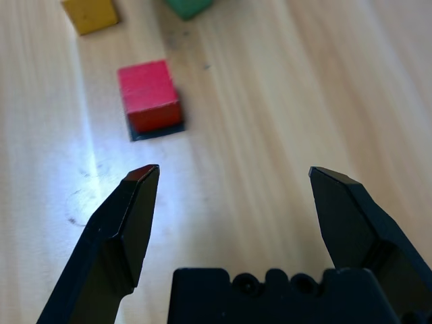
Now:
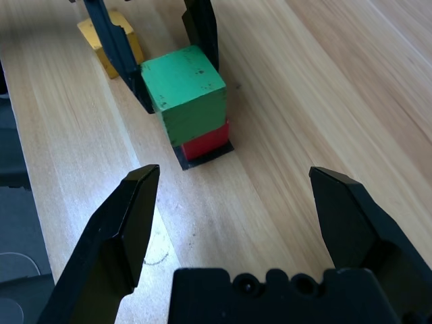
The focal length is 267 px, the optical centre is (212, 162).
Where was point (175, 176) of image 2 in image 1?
[121, 146]
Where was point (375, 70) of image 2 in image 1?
[349, 76]
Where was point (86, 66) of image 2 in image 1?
[57, 17]
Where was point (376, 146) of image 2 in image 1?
[327, 153]
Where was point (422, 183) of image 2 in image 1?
hidden
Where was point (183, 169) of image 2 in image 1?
[131, 140]
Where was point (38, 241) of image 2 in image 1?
hidden
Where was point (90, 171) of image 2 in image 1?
[39, 126]
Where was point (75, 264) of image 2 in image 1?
on the gripper
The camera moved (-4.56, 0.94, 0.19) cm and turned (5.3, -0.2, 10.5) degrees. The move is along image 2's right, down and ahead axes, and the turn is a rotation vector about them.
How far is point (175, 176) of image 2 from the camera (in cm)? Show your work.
In image 1: (121, 146)
Lens distortion: small
Corrected for the turn = (121, 146) rotated by (-5.3, 0.2, -10.5) degrees = (123, 187)
Disparity in x = 123 - 175 = -52 px
Pixels from centre = 123 - 212 = -89 px
Depth = (focal length × move right - pixels from centre × move ahead) / disparity = (267 × (-4.56) - (-89) × 0.19) / (-52) = (-1217.52 - (-16.91)) / (-52) = -1200.61 / (-52) = 23.1 cm
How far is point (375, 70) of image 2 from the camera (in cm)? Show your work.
In image 1: (349, 76)
Lens distortion: small
Corrected for the turn = (349, 76) rotated by (-5.3, 0.2, -10.5) degrees = (331, 80)
Disparity in x = 331 - 375 = -44 px
Pixels from centre = 331 - 212 = 119 px
Depth = (focal length × move right - pixels from centre × move ahead) / disparity = (267 × (-4.56) - 119 × 0.19) / (-44) = (-1217.52 - 22.61) / (-44) = -1240.13 / (-44) = 28.2 cm
